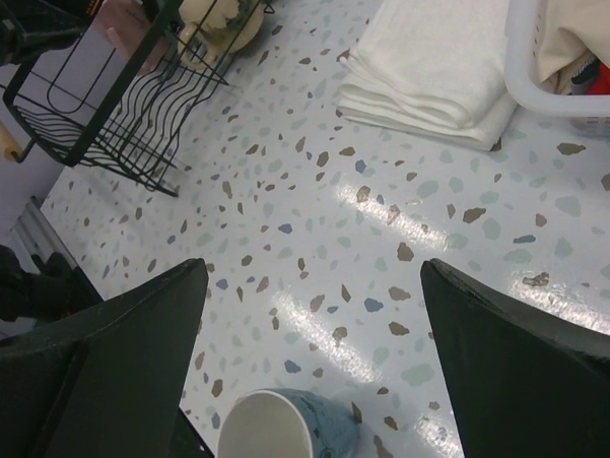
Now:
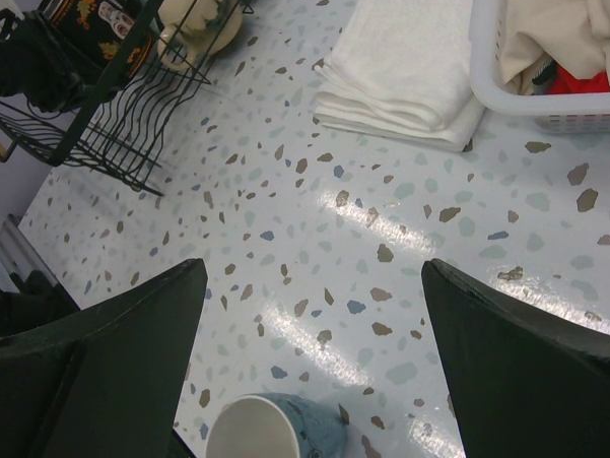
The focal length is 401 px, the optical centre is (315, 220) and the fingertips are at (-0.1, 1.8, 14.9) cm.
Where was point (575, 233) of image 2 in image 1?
[607, 240]
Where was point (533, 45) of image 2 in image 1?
[575, 41]
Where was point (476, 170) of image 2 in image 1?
[504, 170]
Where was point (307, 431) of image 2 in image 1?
[321, 430]
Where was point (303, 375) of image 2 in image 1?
[317, 371]
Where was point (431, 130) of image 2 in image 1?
[459, 127]
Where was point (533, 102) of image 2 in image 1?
[571, 102]
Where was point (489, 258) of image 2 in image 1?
[514, 262]
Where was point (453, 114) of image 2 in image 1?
[482, 111]
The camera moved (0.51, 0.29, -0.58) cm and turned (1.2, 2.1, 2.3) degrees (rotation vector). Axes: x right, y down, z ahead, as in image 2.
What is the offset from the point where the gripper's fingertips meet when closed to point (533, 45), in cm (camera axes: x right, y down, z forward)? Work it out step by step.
Match in image 1: (575, 41)
Lens distortion: small, but there's too little parallax to triangulate reliably
Depth by eye ≈ 25.8 cm
Right of the camera ≈ 14.2 cm
Down from the camera ≈ -11.4 cm
Offset = (right, down, depth) − fingertips = (14.2, -11.4, 25.8) − (-0.1, 1.8, 14.9) = (14.3, -13.2, 10.9) cm
Is that point where the fingertips would close? no
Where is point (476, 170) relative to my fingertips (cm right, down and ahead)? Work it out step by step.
Match in image 1: (504, 170)
Lens distortion: small
Without the rotation = (504, 170) rotated by (-1.2, -2.1, -2.3) degrees = (484, 172)
Parallax in x = 484 − 476 = 8 px, too small to triangulate
Depth by eye ≈ 36.0 cm
Right of the camera = (x − centre x) × depth ÷ focal length = (476 − 315) × 36.0 ÷ 401 = 14.5 cm
Down from the camera = (y − centre y) × depth ÷ focal length = (170 − 220) × 36.0 ÷ 401 = -4.5 cm
Offset = (right, down, depth) − fingertips = (14.5, -4.5, 36.0) − (-0.1, 1.8, 14.9) = (14.6, -6.3, 21.1) cm
Is that point where the fingertips would close? no
